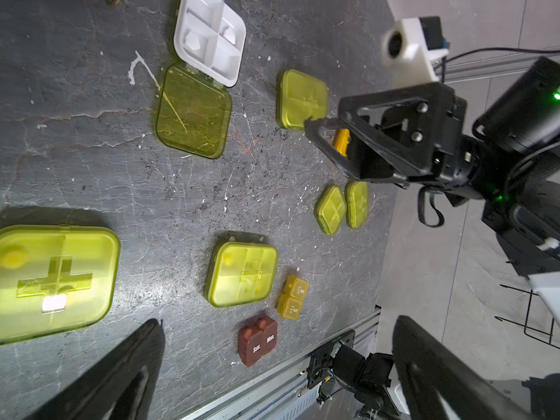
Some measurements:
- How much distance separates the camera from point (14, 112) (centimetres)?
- approx. 14.3cm
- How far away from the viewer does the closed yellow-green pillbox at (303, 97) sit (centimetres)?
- approx. 31.0cm
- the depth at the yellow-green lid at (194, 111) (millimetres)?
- approx. 219mm
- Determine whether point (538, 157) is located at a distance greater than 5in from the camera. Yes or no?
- yes
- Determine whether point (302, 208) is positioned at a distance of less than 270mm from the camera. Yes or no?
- no
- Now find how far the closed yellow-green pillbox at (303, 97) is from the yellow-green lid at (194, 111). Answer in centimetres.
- approx. 15.4cm
